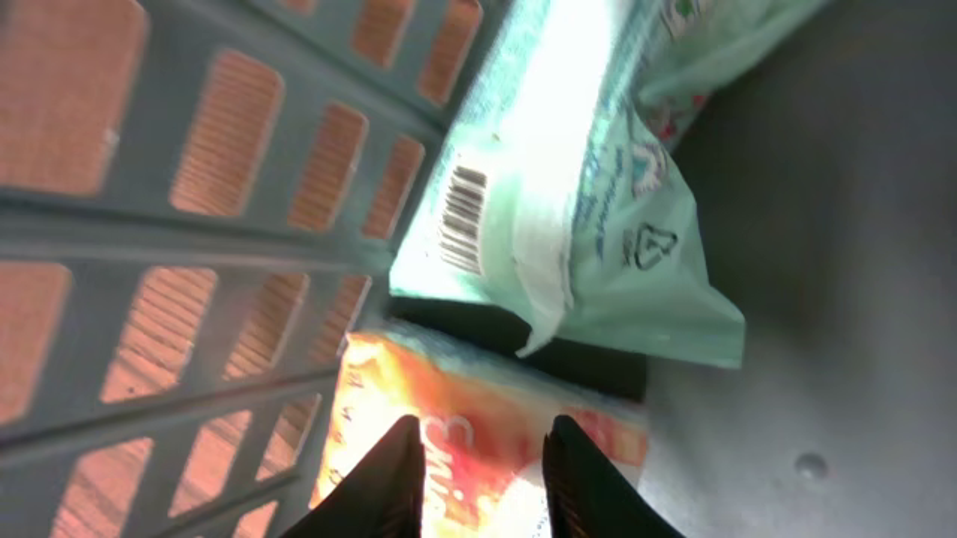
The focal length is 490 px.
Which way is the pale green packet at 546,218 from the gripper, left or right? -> That's right.
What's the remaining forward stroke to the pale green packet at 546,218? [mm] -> The pale green packet at 546,218: 14 millimeters.
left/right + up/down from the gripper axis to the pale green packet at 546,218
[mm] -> Move 13 millimeters right and 41 millimeters up.
